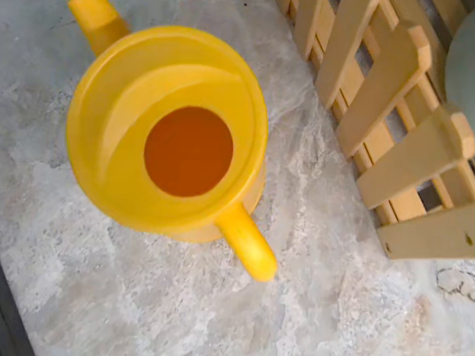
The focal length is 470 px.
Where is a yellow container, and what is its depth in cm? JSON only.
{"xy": [167, 111], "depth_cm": 22.3}
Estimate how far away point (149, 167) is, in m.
0.217
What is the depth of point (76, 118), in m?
0.219
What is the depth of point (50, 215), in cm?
32.1
